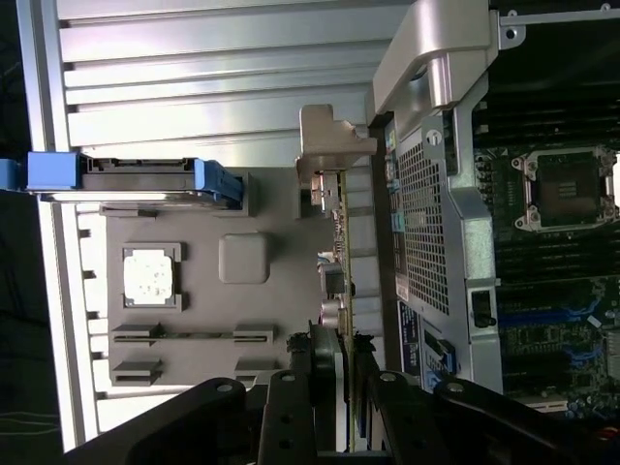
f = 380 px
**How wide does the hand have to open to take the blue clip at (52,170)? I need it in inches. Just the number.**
1.0

